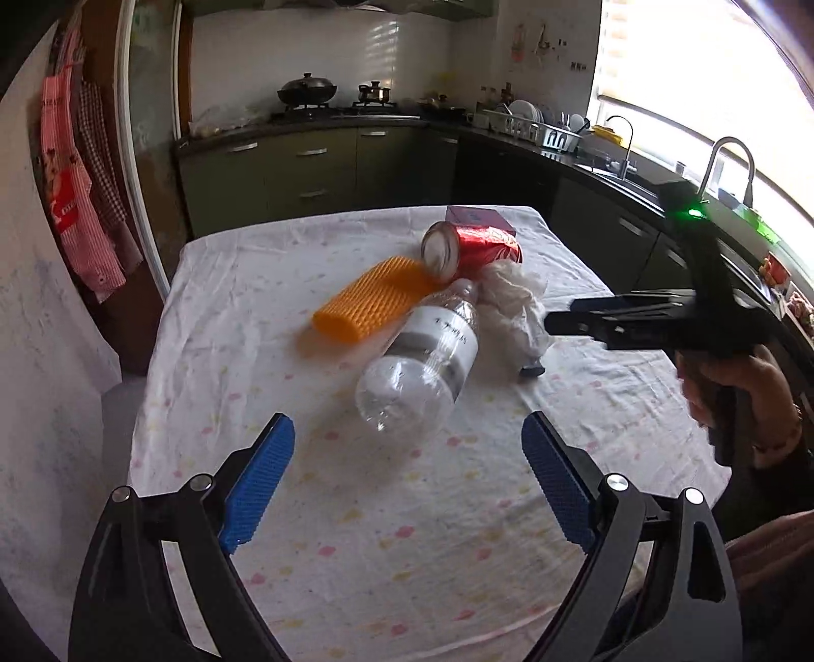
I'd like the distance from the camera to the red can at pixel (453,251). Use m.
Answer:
Close to 0.296 m.
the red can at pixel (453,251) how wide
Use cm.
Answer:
Maybe 5.3 cm.
